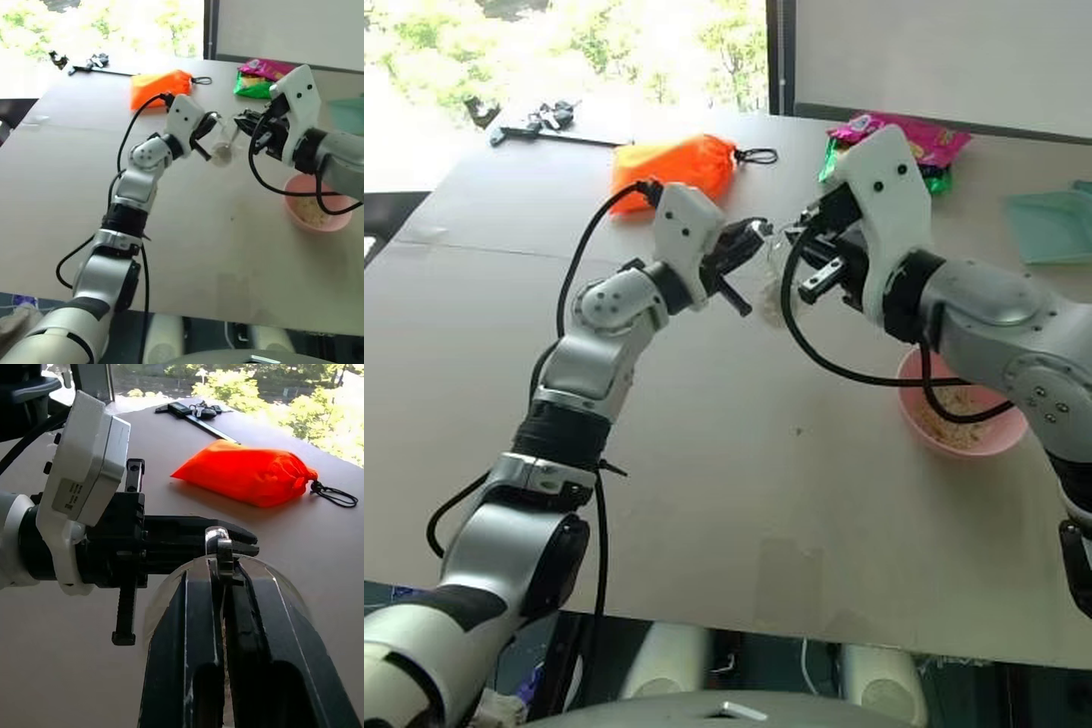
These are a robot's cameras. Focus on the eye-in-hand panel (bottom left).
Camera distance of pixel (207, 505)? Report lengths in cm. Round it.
44 cm.
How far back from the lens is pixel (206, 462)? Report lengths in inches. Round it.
18 in.
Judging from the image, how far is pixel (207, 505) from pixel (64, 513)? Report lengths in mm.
314 mm.
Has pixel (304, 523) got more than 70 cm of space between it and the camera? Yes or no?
No.
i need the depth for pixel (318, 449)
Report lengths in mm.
597 mm.
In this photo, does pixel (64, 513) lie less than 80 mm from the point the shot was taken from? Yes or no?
No.
